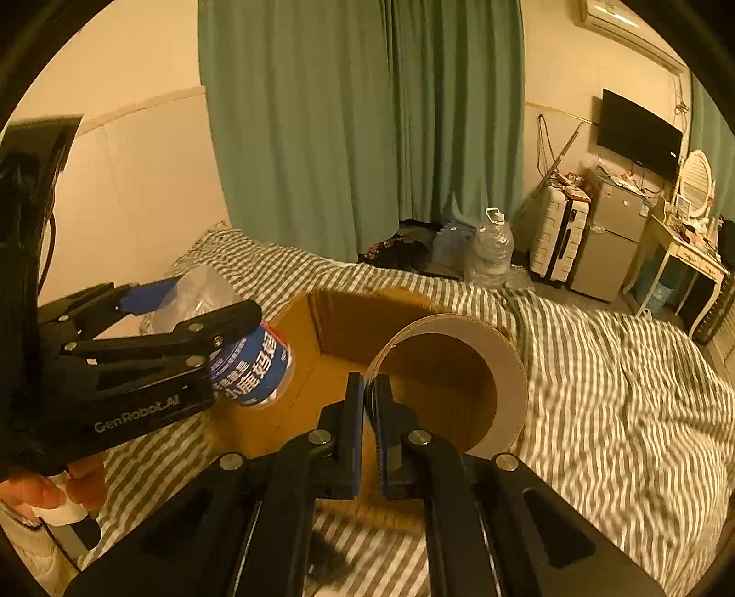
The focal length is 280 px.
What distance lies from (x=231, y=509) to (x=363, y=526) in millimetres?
318

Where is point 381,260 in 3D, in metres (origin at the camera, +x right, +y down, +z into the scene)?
(0.098, -0.310, 1.832)

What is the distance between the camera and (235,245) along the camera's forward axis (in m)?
0.714

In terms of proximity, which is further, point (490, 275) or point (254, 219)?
point (490, 275)

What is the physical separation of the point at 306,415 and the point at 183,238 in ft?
2.073

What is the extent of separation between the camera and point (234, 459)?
0.066m

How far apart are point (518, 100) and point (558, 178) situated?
0.599 metres

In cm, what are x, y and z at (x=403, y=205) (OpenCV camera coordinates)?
(29.9, -84.8, 222.6)

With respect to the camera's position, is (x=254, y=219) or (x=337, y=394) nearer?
(x=337, y=394)

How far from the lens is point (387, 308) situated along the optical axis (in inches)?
14.02

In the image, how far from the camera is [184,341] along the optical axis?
0.317ft

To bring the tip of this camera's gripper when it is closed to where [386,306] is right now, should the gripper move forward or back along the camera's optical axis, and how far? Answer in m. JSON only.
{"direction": "forward", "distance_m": 0.226}

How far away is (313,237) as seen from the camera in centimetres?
138.1

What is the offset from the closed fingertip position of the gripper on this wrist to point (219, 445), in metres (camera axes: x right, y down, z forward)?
(-0.158, 0.109, 0.117)

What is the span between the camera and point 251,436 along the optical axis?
12.39 inches

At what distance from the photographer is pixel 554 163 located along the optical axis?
4.838 ft

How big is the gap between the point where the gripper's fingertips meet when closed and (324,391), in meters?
0.313

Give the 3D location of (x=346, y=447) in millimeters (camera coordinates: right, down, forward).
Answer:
(-6, 41, 77)

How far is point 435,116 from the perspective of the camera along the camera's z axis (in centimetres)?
171.0

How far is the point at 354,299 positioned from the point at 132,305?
0.265 metres

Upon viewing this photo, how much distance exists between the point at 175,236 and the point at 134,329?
28.0 cm

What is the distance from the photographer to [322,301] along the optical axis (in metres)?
0.385

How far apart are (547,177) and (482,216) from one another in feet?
1.982

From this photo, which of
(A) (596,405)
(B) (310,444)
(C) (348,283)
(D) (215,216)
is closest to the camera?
(B) (310,444)

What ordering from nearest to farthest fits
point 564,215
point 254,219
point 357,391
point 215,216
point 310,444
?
1. point 310,444
2. point 357,391
3. point 215,216
4. point 254,219
5. point 564,215

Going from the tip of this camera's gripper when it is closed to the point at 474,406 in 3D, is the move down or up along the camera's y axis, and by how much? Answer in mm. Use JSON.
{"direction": "down", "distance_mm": 104}
